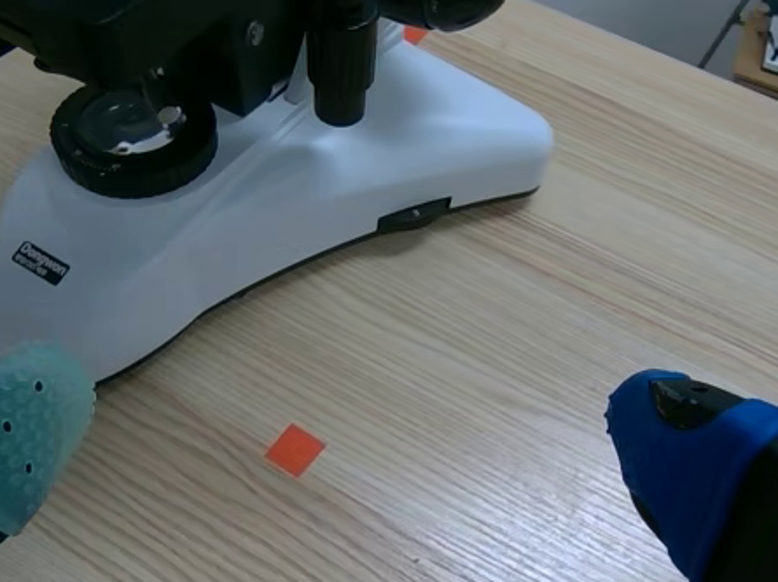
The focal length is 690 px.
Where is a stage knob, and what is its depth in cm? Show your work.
Location: (340, 41)
Edge pixels: (306, 41), (374, 46)
Apparent span = sqrt((374 - 306)^2 + (46 - 41)^2) = 68 px
True span ≈ 2.6 cm
Depth = focal length * true span / apparent span = 690 * 2.6 / 68 = 26.4 cm
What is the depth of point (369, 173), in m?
0.324
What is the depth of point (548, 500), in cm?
30.1
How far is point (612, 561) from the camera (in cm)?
28.9
